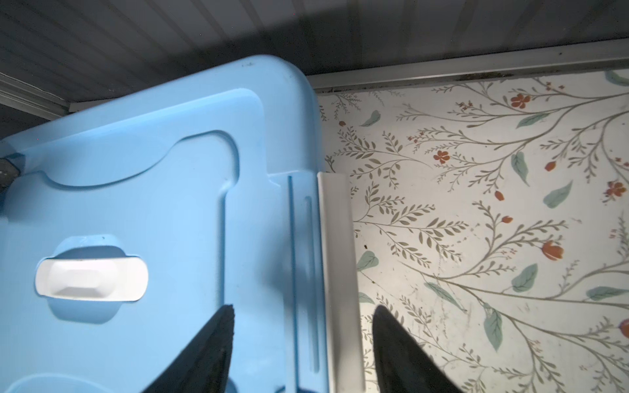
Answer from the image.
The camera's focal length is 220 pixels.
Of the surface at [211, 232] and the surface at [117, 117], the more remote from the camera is the surface at [117, 117].
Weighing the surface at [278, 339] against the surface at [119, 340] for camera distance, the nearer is the surface at [278, 339].
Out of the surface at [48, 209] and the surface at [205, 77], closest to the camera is the surface at [205, 77].
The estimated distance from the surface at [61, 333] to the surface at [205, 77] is 183 mm.
